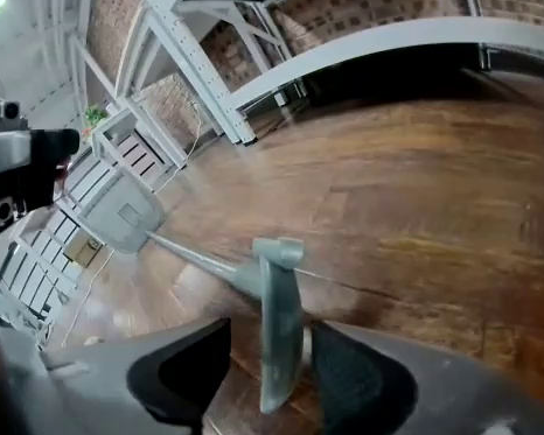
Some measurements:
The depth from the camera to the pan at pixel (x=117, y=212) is 44.4cm.
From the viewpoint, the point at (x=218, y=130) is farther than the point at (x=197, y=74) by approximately 92.3cm.
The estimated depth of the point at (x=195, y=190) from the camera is 60.6cm.
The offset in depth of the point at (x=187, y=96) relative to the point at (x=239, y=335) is 125.8cm.
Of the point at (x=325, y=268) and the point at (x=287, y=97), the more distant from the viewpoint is the point at (x=287, y=97).
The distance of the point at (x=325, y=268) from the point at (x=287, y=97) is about 120.4cm.
